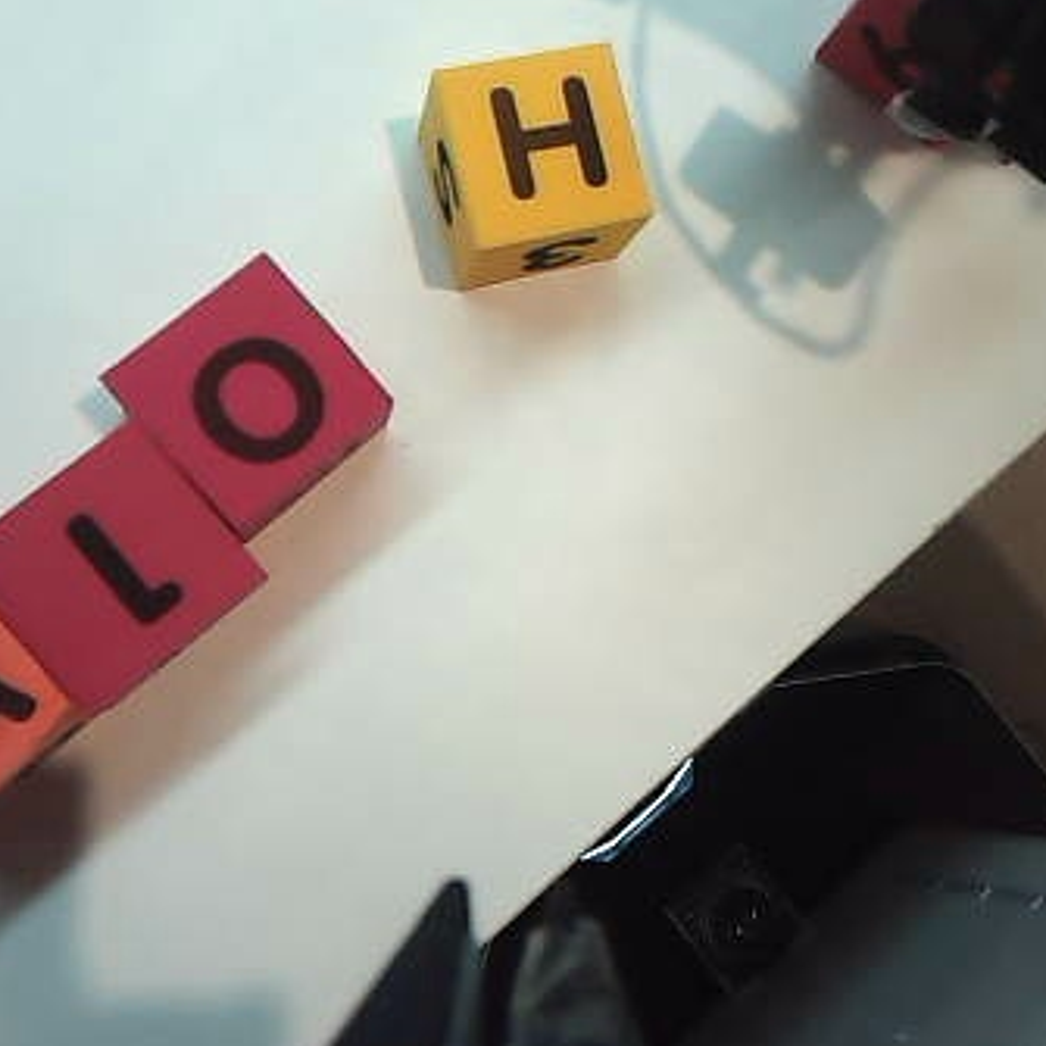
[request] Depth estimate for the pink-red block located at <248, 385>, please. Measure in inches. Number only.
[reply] 13.9
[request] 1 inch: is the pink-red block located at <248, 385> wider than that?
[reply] yep
